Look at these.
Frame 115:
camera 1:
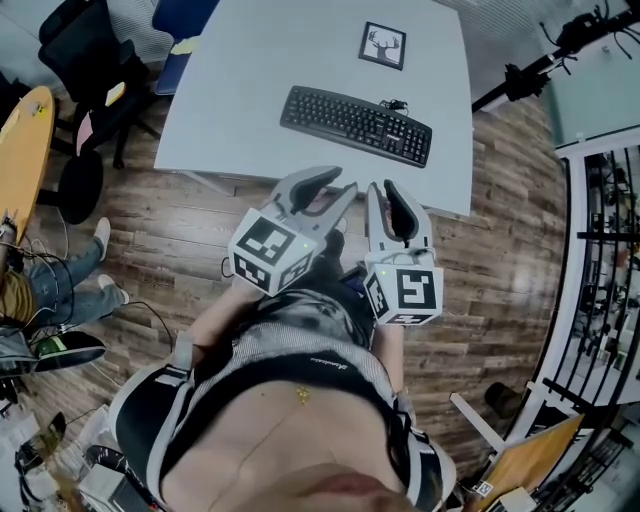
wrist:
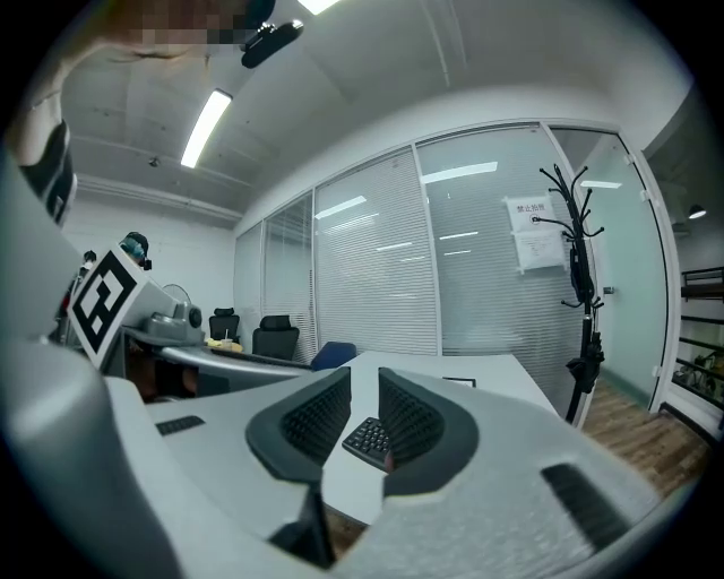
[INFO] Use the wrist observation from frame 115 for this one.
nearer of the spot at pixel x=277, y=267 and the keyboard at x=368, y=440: the keyboard at x=368, y=440
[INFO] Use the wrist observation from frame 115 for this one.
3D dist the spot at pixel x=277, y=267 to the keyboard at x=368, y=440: 2.07 metres
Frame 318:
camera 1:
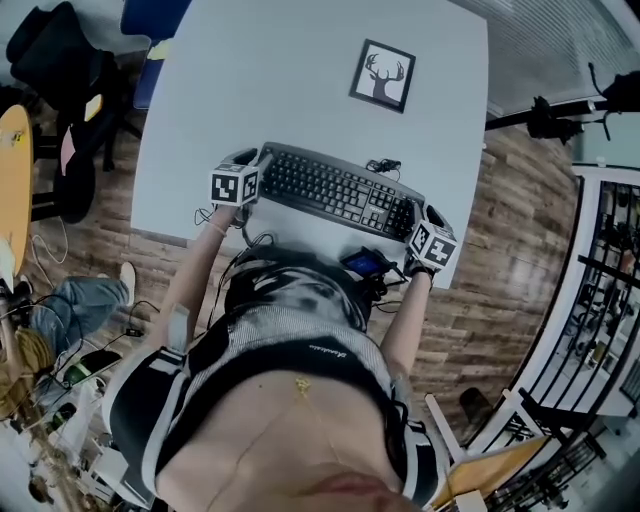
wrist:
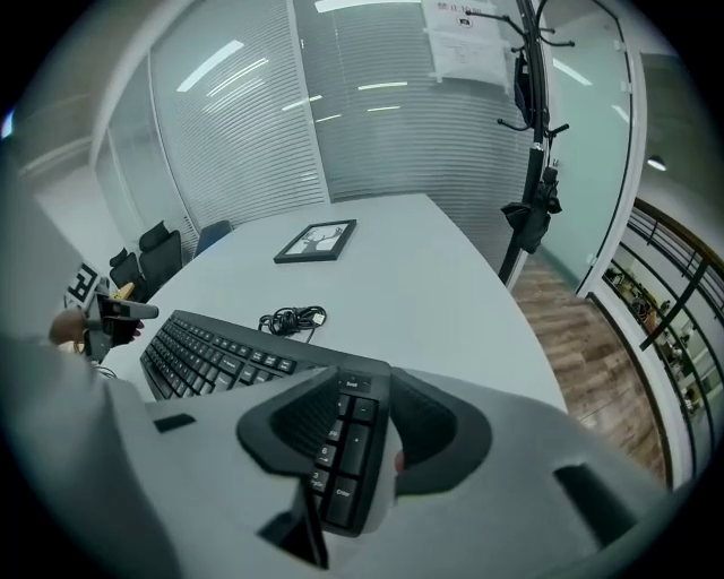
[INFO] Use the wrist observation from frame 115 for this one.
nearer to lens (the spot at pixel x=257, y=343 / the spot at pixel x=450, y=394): the spot at pixel x=450, y=394
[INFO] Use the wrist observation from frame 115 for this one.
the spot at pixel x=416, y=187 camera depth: 1.14 metres
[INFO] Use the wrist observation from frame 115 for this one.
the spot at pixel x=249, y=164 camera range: 2.42 metres
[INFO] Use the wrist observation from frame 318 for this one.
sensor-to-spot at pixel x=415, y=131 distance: 0.53 metres
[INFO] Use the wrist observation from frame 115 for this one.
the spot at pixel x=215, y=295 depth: 2.46 metres
